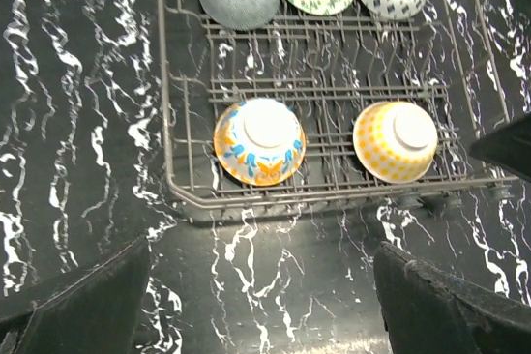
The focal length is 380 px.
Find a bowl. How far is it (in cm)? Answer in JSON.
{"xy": [259, 140], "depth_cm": 44.2}
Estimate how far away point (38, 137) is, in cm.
47.1
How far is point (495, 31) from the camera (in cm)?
62.2
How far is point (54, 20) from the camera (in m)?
0.506
